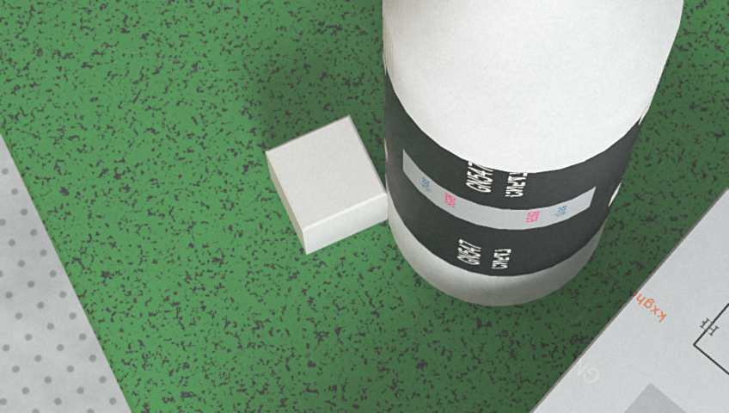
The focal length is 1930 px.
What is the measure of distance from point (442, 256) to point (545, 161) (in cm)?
11.8

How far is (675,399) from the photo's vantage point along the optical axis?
1.884 ft

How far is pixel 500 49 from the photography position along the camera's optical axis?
0.458 meters

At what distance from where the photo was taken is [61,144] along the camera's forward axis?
0.674m

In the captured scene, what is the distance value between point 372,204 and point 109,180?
0.097 m

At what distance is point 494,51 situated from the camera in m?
0.459

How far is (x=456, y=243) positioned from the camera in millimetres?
592

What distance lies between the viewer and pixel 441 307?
0.655 m

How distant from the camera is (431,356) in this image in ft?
2.134

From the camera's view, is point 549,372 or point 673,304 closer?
point 673,304

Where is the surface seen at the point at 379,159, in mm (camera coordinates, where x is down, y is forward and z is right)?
(-16, 671, 5)

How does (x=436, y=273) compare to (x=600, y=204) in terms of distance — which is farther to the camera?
(x=436, y=273)

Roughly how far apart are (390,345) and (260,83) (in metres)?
0.104

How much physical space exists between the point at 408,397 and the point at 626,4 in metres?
0.226

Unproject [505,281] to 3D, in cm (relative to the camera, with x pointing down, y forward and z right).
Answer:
(2.4, 62.3, 4.5)

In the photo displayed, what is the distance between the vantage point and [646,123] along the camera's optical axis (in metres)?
0.673

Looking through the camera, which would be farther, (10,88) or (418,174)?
(10,88)
